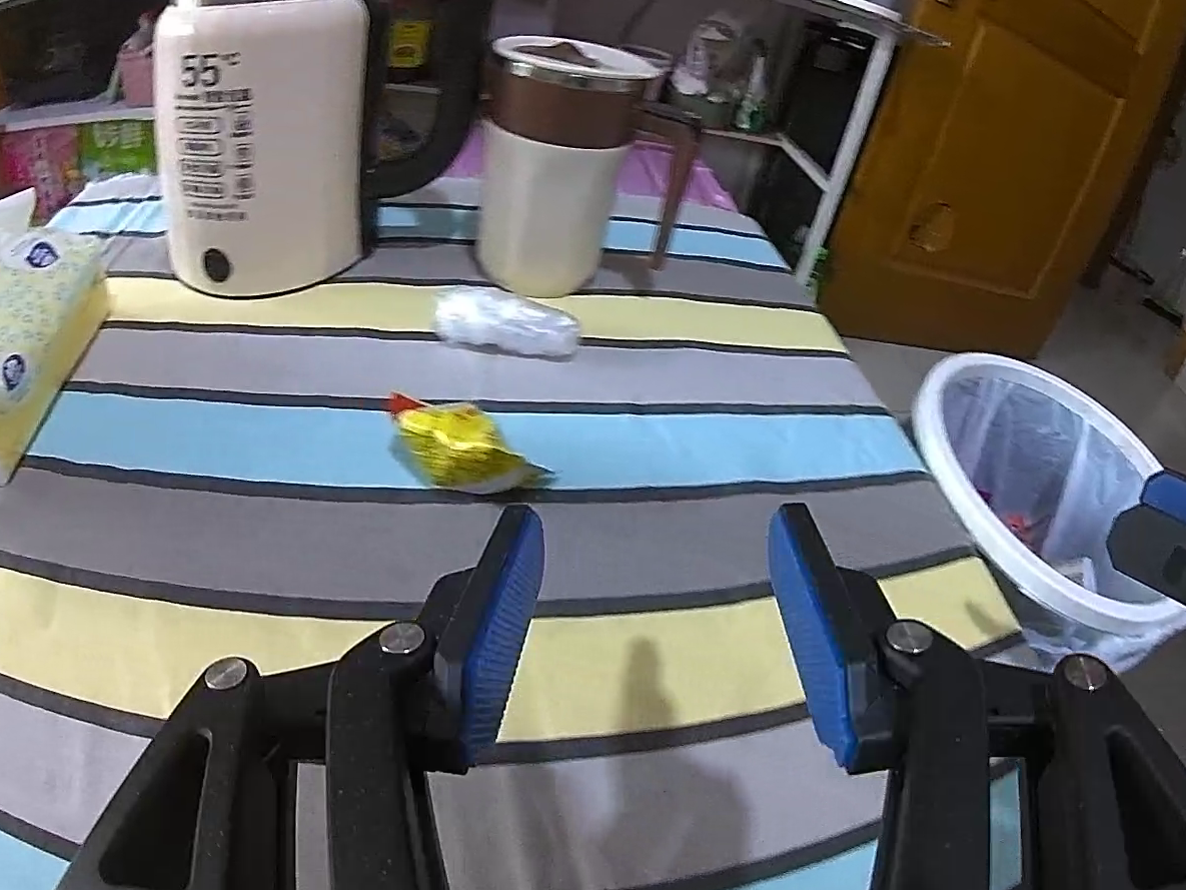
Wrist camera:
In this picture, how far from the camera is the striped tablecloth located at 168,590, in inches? 6.0 inches
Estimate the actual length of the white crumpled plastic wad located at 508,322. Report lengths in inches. 2.9 inches
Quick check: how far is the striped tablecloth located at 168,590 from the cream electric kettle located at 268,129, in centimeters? 21.6 centimeters
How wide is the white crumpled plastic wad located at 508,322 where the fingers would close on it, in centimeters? 3.1 centimeters
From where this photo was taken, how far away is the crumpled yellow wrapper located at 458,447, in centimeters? 20.9 centimeters
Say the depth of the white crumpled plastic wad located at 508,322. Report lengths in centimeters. 29.4 centimeters
